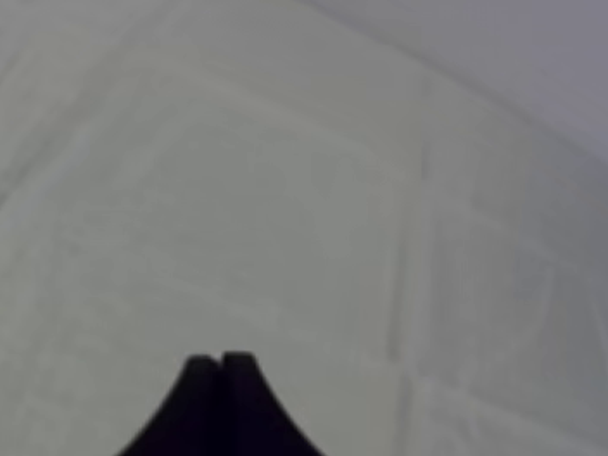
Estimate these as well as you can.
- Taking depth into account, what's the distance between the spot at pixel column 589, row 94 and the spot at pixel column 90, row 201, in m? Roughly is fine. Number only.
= 0.47
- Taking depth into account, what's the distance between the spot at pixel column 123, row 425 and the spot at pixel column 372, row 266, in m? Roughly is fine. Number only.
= 0.18
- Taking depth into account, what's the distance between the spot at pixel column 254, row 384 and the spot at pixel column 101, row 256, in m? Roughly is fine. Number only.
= 0.26
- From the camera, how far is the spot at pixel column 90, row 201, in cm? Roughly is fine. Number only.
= 36
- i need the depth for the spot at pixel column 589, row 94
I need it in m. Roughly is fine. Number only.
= 0.59
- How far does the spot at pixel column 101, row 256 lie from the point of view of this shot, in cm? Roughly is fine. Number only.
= 33
